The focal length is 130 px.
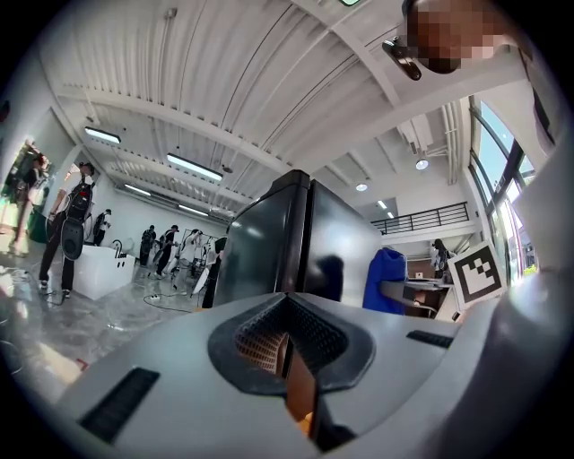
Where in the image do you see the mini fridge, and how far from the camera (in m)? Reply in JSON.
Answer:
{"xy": [288, 241], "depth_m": 0.182}

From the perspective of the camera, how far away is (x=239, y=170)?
2.85 m

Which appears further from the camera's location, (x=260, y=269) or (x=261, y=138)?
(x=261, y=138)

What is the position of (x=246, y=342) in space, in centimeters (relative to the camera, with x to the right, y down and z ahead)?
(-2.2, 6.6, 6.2)

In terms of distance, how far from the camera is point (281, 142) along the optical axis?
2003mm

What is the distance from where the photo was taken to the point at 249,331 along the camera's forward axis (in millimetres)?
66

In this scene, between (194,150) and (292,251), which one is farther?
(194,150)

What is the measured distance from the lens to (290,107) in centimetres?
142.0

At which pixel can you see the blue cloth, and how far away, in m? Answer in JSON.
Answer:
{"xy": [387, 278], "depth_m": 0.196}

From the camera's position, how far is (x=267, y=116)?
1.58 m

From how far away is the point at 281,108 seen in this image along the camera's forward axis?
145.4cm

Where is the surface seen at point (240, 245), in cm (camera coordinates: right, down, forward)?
(-10.7, 4.3, 31.3)

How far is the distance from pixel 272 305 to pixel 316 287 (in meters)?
0.12

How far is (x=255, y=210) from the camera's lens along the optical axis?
11.56 inches

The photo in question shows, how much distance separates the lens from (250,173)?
2.91 meters

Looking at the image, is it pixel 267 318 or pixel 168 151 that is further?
pixel 168 151

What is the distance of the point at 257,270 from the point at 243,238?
0.394 ft

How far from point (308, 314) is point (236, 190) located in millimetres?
4061

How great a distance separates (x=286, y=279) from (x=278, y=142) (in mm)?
2354
